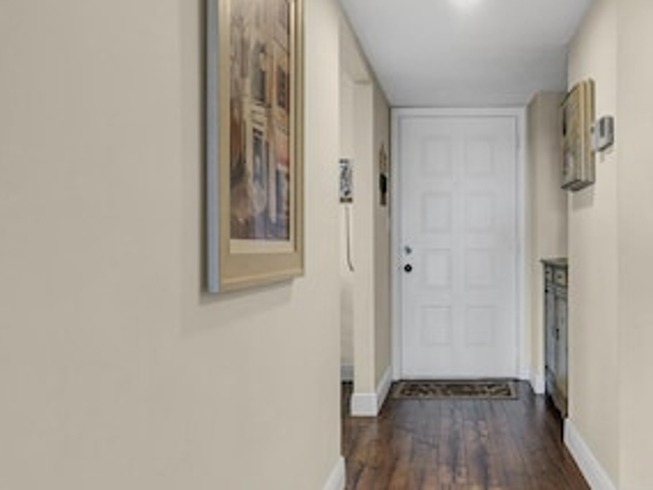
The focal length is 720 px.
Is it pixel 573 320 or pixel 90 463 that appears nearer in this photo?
pixel 90 463

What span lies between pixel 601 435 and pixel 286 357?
5.07 feet

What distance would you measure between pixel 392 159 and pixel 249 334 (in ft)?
12.7

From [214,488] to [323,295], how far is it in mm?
1370

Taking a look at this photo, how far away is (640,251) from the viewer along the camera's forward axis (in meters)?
2.61

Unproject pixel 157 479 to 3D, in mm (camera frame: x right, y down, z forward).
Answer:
(-283, 408, 1318)

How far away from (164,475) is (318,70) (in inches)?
73.9

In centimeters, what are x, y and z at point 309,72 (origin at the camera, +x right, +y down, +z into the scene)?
(-5, -63, 269)

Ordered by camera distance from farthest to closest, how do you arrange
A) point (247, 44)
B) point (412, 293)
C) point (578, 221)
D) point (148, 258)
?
point (412, 293) → point (578, 221) → point (247, 44) → point (148, 258)

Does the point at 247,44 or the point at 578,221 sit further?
the point at 578,221

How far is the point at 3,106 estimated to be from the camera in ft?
2.95

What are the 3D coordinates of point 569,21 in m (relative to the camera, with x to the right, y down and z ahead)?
(1.19, -1.09, 3.37)

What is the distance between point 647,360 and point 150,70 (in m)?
2.14

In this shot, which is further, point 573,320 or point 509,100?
point 509,100

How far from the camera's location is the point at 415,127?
561 centimetres

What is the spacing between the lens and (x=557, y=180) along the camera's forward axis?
16.4 feet

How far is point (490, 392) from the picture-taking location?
197 inches

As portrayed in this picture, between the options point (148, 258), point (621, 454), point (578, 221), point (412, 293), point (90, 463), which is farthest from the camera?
point (412, 293)

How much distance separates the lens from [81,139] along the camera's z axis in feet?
3.53

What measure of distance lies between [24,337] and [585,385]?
296 centimetres

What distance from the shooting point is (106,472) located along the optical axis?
3.77 feet

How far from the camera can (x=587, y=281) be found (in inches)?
131

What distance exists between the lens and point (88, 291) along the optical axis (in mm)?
1095
